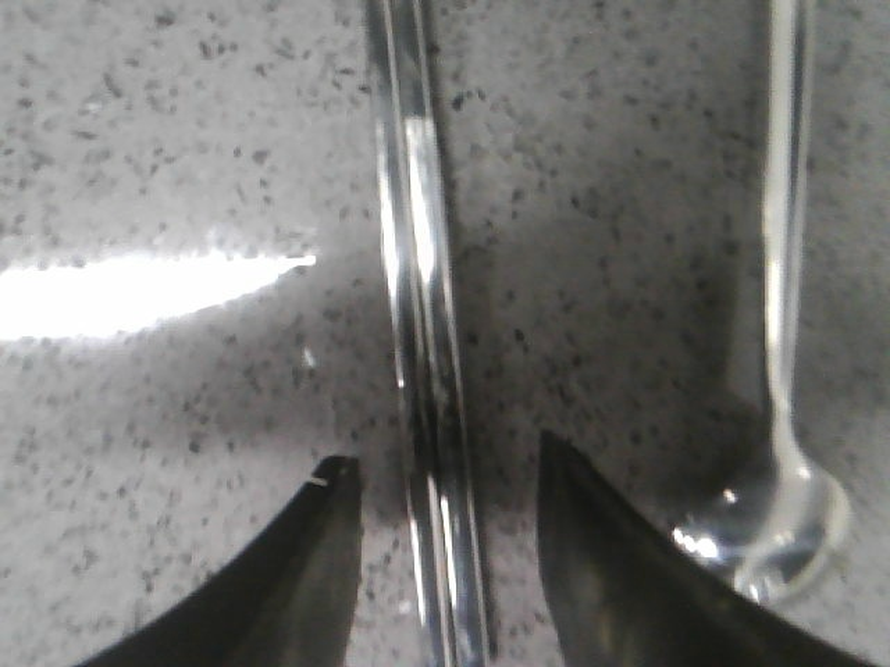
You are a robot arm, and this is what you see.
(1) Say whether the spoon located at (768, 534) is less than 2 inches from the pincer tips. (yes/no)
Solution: No
